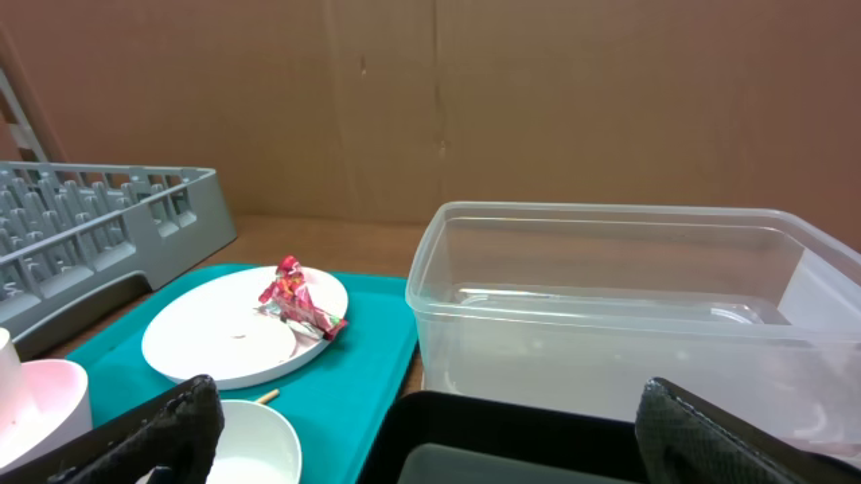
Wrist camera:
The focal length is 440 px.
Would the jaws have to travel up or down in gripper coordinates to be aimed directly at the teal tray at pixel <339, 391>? down
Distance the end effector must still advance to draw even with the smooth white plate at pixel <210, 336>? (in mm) 265
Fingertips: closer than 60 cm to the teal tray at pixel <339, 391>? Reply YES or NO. YES
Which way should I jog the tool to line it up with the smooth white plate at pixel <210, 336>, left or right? left
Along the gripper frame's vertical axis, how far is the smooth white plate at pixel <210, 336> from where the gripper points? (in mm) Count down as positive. 184
